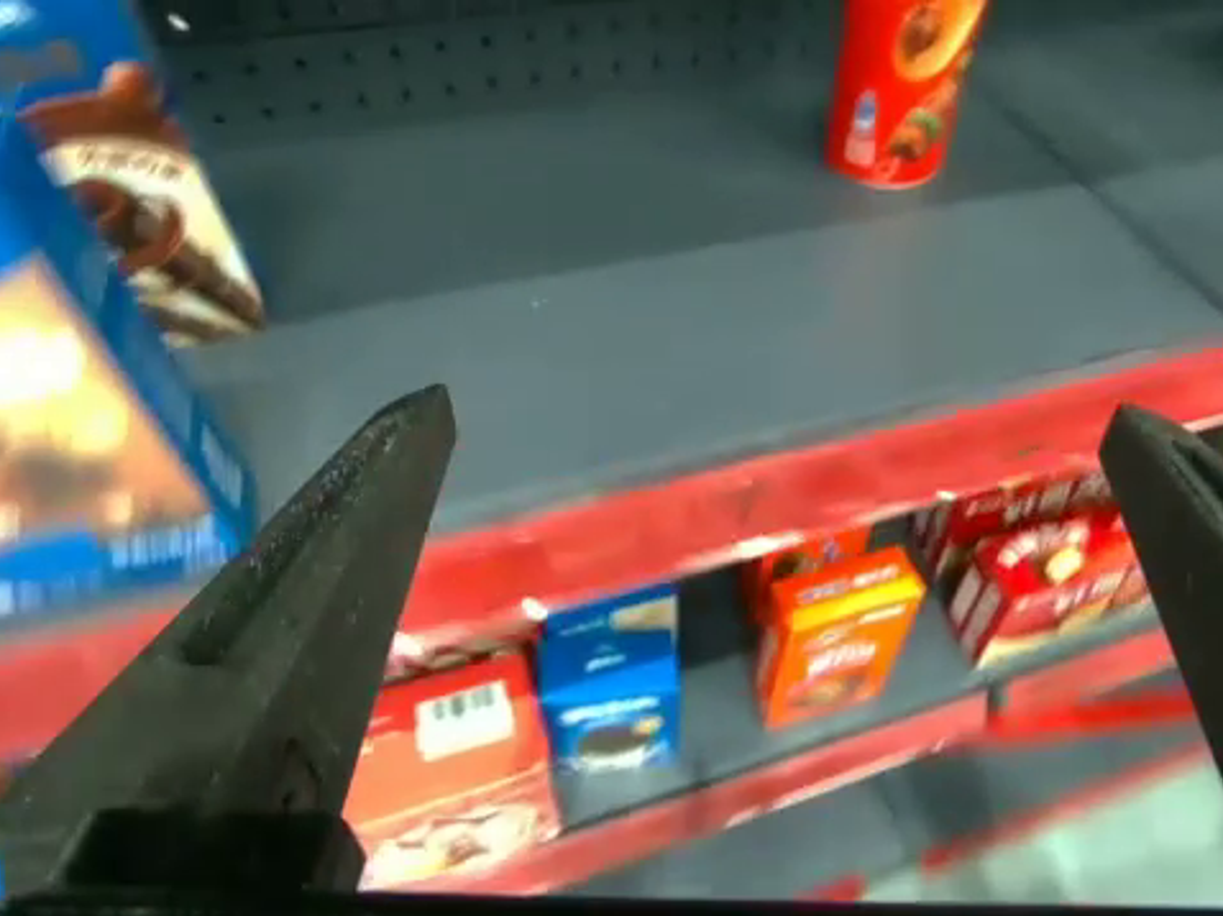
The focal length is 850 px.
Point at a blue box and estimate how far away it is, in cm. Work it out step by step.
Pixel: (605, 669)
Edges: (544, 705), (679, 693)
Size in pixels = sqrt((679 - 544)^2 + (705 - 693)^2) = 136 px
Physical size: about 9.0 cm
Distance from the camera = focal length * physical size / size in pixels = 850 * 9.0 / 136 = 56.2 cm
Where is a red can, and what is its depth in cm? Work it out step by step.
Pixel: (873, 103)
Edges: (838, 79), (954, 97)
Size in pixels = sqrt((954 - 838)^2 + (97 - 79)^2) = 117 px
Physical size: about 5.9 cm
Distance from the camera = focal length * physical size / size in pixels = 850 * 5.9 / 117 = 42.9 cm
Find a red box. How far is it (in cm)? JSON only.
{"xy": [1050, 574], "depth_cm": 68.0}
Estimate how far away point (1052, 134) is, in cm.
50.3
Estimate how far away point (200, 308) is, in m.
0.342
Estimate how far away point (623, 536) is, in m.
0.319
